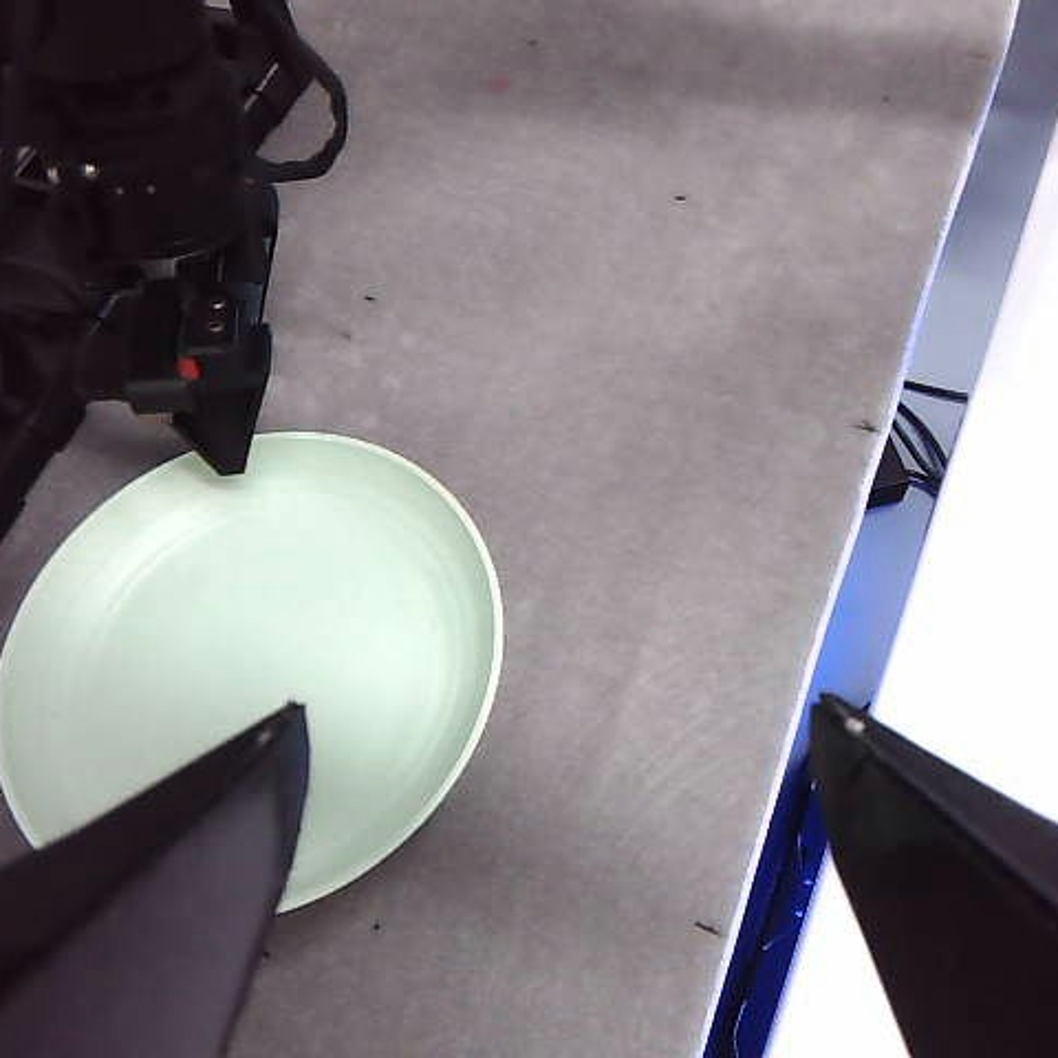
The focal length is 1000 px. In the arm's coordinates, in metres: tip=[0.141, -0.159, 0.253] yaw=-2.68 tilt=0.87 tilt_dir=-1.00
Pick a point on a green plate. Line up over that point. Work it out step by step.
Green plate: at (320, 578)
Spot straight below the gripper: (657, 954)
Gap right in the picture ~ -0.134 m
Gap up in the picture ~ 0.147 m
Picture right, in the arm's axes = (cos(yaw), sin(yaw)) = (cos(-2.68), sin(-2.68)) = (-0.895, -0.445)
Picture up, in the arm's axes = (-sin(yaw), cos(yaw)) = (0.445, -0.895)
Move = gap right * picture right + gap up * picture up = -0.134 * (-0.895, -0.445) + 0.147 * (0.445, -0.895) = (0.185, -0.072) m
Goal = tip + move = (0.141, -0.159) + (0.185, -0.072) = (0.326, -0.231) m
Distance to move = sqrt(0.185**2 + (-0.072)**2) = 0.199 m
Already lined up (within 0.02 m)? 0.199 >= 0.02, so no
